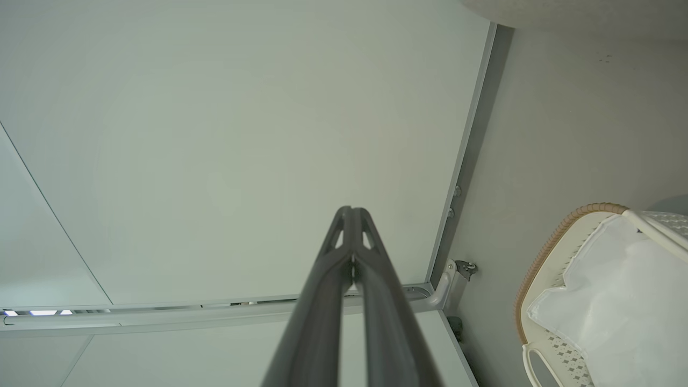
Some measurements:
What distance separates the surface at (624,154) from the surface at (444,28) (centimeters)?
~42.3cm

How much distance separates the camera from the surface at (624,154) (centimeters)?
It's roughly 40.0cm from the lens.

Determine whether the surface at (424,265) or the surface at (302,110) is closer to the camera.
The surface at (302,110) is in front.

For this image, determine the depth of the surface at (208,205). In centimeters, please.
About 75.0cm.

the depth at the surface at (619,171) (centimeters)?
Its depth is about 40.9cm.

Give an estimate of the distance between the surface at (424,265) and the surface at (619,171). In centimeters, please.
~65.4cm

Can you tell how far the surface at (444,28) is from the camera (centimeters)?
The camera is 58.6cm from the surface at (444,28).

